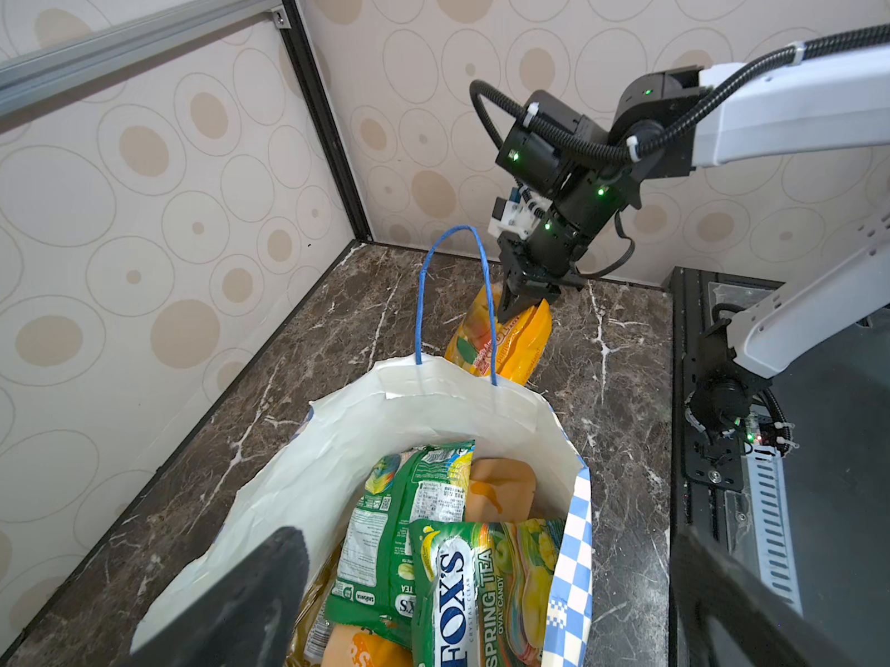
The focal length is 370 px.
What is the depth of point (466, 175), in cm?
76.3
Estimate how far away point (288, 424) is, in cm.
59.2
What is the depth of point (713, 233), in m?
0.690
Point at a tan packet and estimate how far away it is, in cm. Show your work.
Location: (500, 491)
Opposite edges: (468, 488), (535, 494)
Span in pixels = √((535 - 468)² + (494 - 488)²) = 67 px
Physical span ≈ 6.7 cm
Depth = focal length · physical span / span in pixels = 370 · 6.7 / 67 = 37.0 cm
